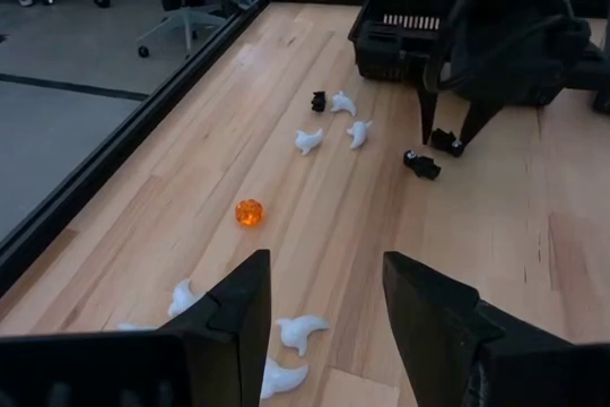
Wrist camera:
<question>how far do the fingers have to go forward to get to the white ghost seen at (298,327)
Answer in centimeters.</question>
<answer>10.0cm</answer>
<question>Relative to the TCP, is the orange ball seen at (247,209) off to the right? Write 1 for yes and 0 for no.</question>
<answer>0</answer>
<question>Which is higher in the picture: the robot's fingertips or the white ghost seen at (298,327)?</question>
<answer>the robot's fingertips</answer>
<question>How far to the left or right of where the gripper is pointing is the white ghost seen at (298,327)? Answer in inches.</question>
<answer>0.7in to the left</answer>
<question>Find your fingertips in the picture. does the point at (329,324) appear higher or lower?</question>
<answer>lower</answer>
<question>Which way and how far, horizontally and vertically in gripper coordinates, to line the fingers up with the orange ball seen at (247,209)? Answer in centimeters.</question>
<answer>6.1cm to the left, 4.9cm down</answer>
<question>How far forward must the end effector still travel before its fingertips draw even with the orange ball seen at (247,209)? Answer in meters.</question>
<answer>0.184m</answer>
